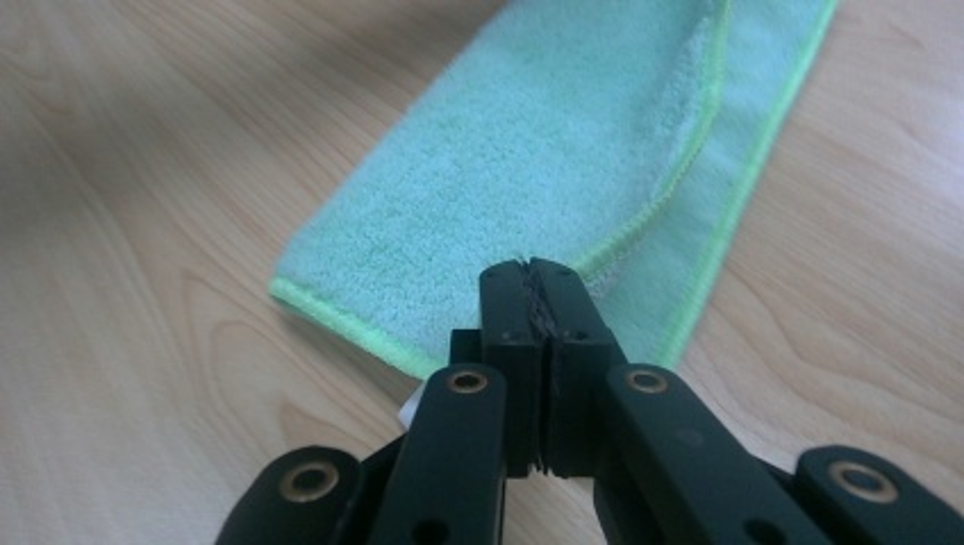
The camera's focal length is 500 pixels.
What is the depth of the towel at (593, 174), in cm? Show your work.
Physical size ≈ 14.2 cm
Edge pixels: (418, 97), (730, 235)
Apparent size = √((730 − 418)² + (235 − 97)²) = 341 px
Distance from the camera = focal length × physical size ÷ apparent size = 500 × 14.2 ÷ 341 = 20.8 cm
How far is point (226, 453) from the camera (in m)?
0.15
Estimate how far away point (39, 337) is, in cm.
18.0
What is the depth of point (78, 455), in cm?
15.6
